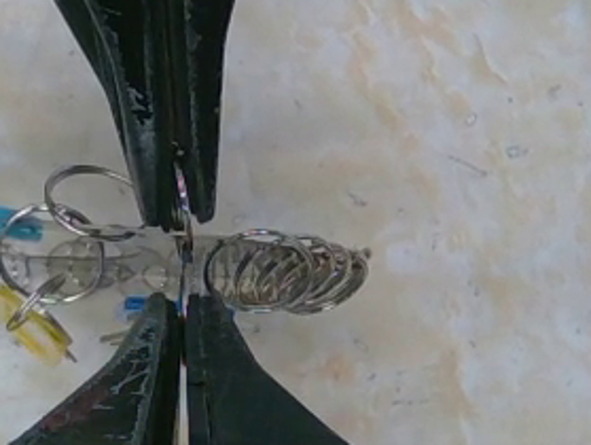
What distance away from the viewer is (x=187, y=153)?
0.150 metres

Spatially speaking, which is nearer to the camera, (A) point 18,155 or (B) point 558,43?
(A) point 18,155

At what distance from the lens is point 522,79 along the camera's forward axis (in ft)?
1.288

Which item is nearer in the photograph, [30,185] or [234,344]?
[234,344]

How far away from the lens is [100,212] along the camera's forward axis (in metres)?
0.323

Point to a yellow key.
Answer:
(41, 325)

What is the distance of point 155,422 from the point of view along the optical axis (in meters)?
0.088

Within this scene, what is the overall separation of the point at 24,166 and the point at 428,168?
0.172 meters

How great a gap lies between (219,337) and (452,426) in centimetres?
25.0

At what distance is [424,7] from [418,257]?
11.7cm

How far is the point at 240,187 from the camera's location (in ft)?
1.123

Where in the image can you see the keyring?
(276,274)

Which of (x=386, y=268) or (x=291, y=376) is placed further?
(x=386, y=268)

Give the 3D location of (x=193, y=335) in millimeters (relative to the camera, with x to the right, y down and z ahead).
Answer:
(-15, 16, 119)

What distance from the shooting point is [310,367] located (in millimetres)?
335

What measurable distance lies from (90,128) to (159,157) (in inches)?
7.57

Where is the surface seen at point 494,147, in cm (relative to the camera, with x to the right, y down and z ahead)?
(8.8, -3.4, 38.1)

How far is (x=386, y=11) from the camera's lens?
1.246 feet

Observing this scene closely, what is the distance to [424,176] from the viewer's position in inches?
14.47
